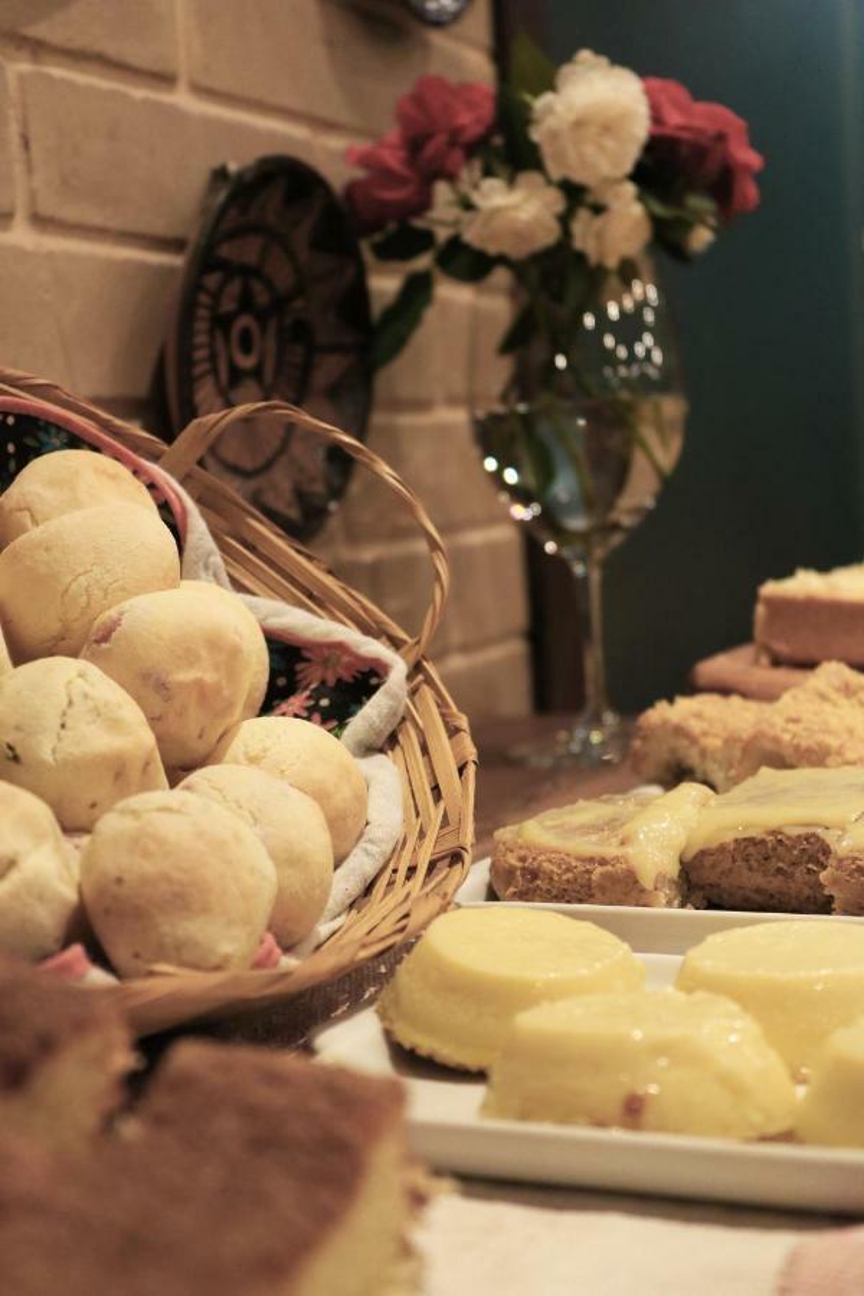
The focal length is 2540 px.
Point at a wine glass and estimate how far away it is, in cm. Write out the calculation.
Location: (589, 462)
Opposite edges: (572, 761), (606, 281)
Apparent size = sqrt((606 - 572)^2 + (761 - 281)^2) = 481 px
True size ≈ 21.1 cm
Distance from the camera = focal length * true size / apparent size = 2540 * 21.1 / 481 = 111.4 cm
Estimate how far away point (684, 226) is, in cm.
112.0
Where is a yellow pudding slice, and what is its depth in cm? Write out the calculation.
Location: (644, 1066)
Opposite edges: (497, 1057), (788, 1074)
Apparent size = sqrt((788 - 497)^2 + (1074 - 1057)^2) = 291 px
True size ≈ 7.3 cm
Distance from the camera = focal length * true size / apparent size = 2540 * 7.3 / 291 = 63.7 cm
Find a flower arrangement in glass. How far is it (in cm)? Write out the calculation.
Location: (570, 285)
Opposite edges: (524, 38), (611, 758)
Apparent size = sqrt((611 - 524)^2 + (758 - 38)^2) = 725 px
True size ≈ 31.8 cm
Distance from the camera = focal length * true size / apparent size = 2540 * 31.8 / 725 = 111.4 cm
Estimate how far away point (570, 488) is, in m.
1.105
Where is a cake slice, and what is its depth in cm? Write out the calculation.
Location: (599, 850)
Opposite edges: (493, 873), (712, 798)
Apparent size = sqrt((712 - 493)^2 + (873 - 798)^2) = 231 px
True size ≈ 7.4 cm
Distance from the camera = focal length * true size / apparent size = 2540 * 7.4 / 231 = 81.4 cm
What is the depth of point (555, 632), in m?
1.386
